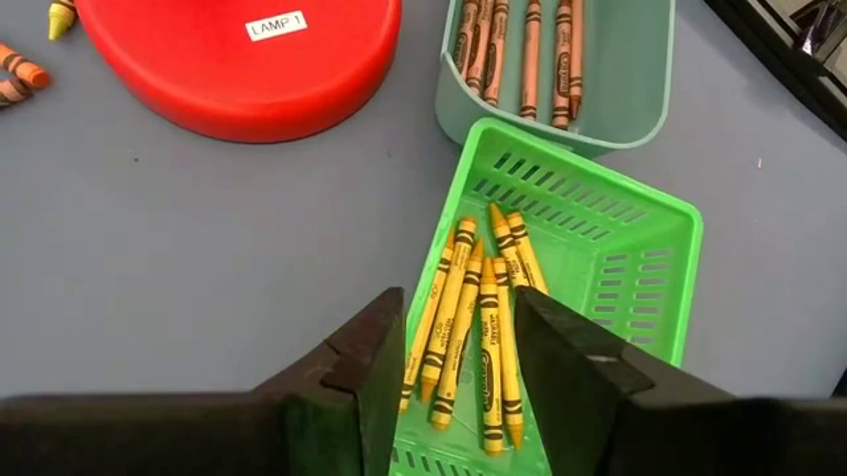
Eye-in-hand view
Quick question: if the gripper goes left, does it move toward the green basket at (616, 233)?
no

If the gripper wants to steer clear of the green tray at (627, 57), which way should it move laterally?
left

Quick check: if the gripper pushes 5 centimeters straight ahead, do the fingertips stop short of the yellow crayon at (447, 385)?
yes

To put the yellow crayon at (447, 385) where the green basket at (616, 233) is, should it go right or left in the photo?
right

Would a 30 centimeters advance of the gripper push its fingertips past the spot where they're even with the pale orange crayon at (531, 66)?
yes

